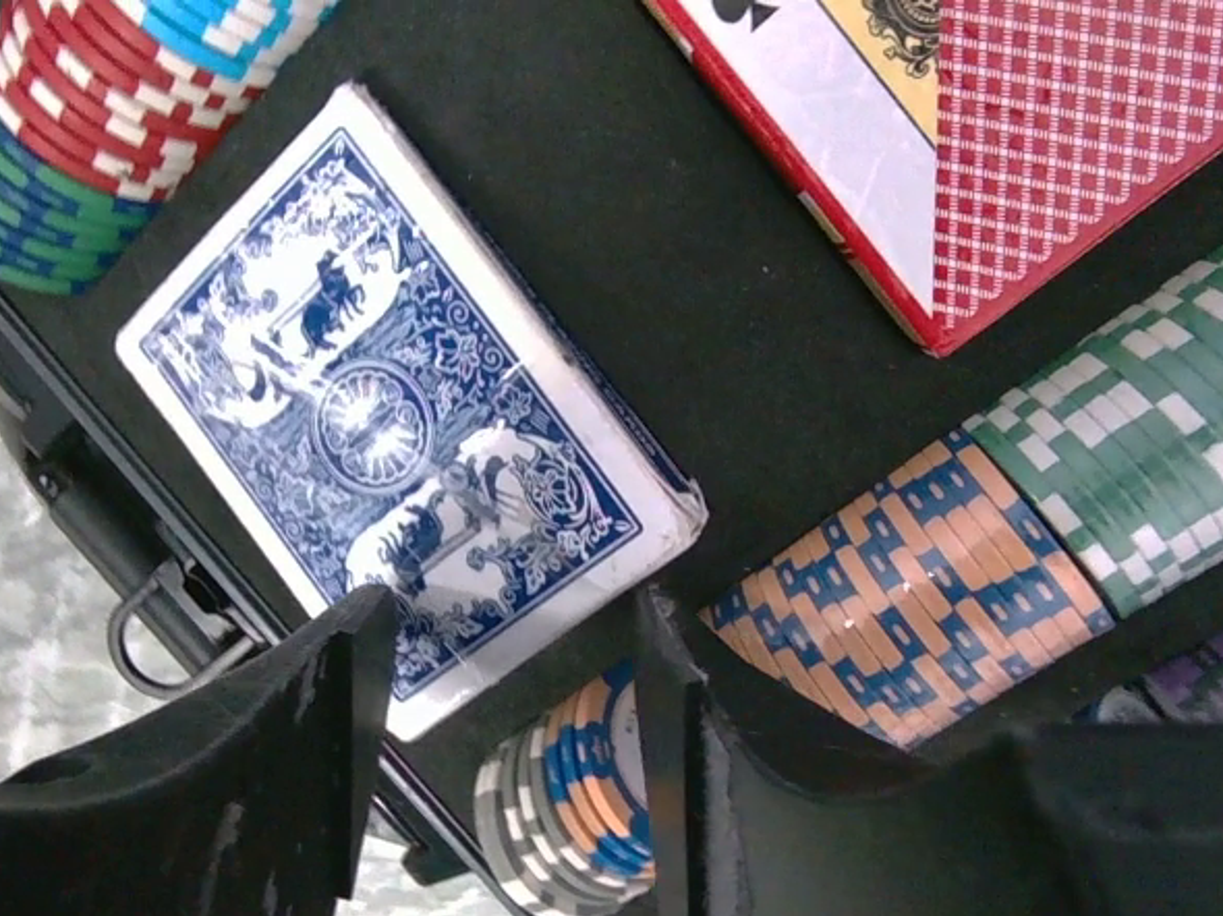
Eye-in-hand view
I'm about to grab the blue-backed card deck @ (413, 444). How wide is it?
around 8.9 centimeters
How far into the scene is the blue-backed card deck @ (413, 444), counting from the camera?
around 14.7 centimeters
